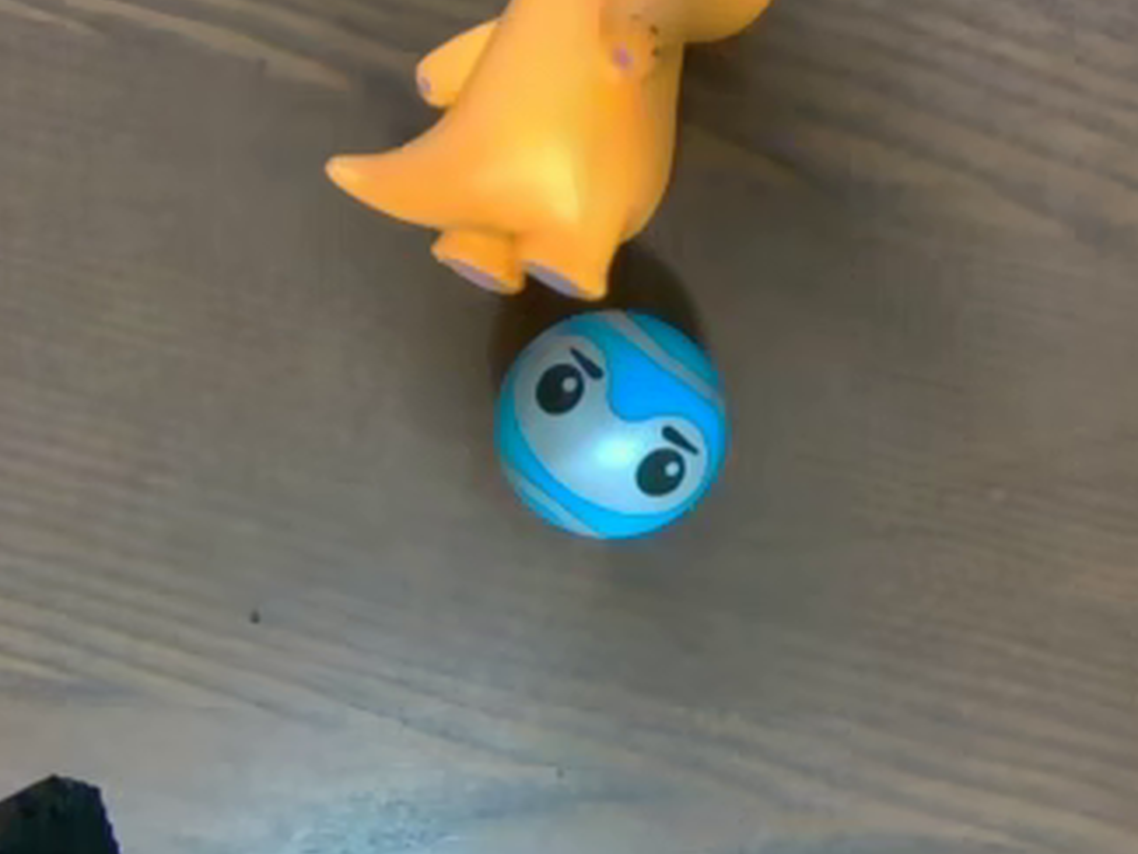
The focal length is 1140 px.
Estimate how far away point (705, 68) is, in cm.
34.5
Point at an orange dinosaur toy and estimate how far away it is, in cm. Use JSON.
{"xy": [537, 166], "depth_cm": 27.6}
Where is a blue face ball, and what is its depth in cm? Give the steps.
Location: (607, 411)
Edges: (498, 425), (726, 425)
Size in the image = 726 - 498 = 228 px
True size: about 5.5 cm
Distance from the camera = focal length * true size / size in the image = 1140 * 5.5 / 228 = 27.5 cm
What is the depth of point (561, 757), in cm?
31.4
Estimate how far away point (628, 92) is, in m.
0.28
